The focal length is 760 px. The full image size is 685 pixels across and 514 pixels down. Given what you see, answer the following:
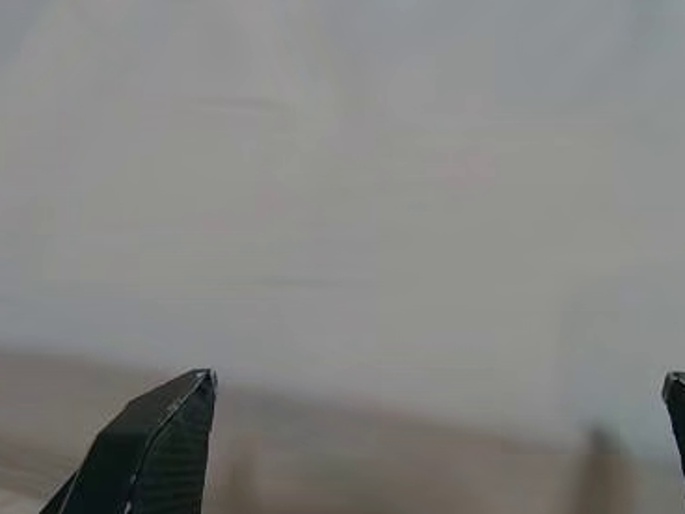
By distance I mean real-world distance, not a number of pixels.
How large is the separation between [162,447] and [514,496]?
0.301ft

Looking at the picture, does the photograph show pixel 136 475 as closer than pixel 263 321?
Yes

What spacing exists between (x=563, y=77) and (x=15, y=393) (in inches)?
6.35

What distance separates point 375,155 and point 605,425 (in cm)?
8.4

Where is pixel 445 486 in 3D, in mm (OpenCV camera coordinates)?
(22, 50, 159)

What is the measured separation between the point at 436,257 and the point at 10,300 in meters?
0.11

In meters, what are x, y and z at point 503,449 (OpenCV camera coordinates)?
(0.033, 0.039, 0.150)

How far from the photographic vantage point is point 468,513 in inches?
6.31

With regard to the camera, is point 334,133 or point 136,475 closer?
point 136,475

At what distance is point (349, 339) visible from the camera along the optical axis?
0.16 metres

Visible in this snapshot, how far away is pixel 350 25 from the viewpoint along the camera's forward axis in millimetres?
217

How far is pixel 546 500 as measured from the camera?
0.15 meters

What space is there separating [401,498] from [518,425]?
3.5 cm

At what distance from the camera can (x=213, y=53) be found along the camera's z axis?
0.738 ft

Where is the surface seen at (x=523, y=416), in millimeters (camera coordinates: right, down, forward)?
(36, 32, 146)

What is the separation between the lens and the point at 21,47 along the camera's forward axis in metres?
0.25

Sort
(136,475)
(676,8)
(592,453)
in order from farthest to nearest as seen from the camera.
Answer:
(676,8)
(592,453)
(136,475)

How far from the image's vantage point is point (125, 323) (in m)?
0.18

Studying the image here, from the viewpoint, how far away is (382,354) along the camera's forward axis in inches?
6.23

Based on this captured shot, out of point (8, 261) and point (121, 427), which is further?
point (8, 261)

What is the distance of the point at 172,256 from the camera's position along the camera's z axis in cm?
18.4

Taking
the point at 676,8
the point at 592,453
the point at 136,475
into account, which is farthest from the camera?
the point at 676,8

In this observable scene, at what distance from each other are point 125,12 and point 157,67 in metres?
0.03
